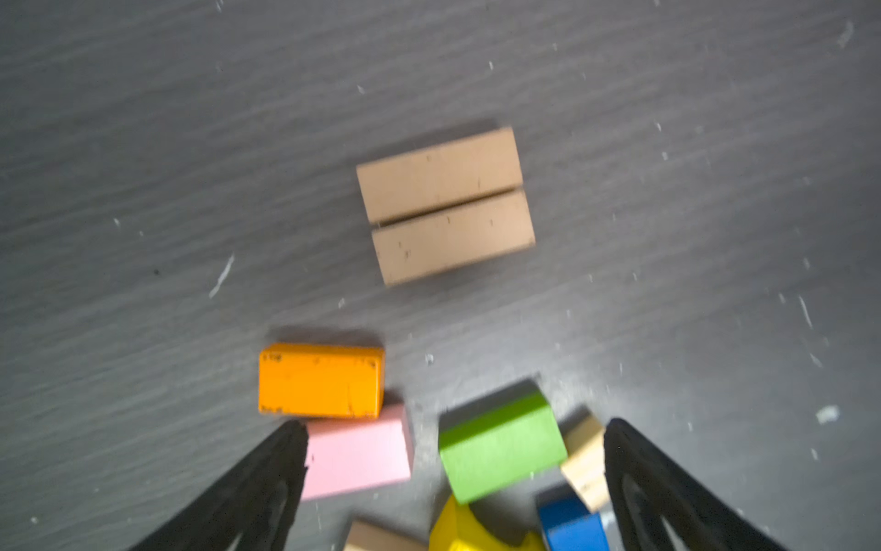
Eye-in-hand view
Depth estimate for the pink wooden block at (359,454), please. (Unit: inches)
5.9 inches.
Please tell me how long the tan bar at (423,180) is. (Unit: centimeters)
7.4 centimeters.
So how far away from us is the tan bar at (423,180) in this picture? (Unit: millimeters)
142 millimeters.
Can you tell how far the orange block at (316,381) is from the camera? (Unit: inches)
5.8 inches.
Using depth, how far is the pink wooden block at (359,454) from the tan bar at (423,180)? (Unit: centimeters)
12.7 centimeters.
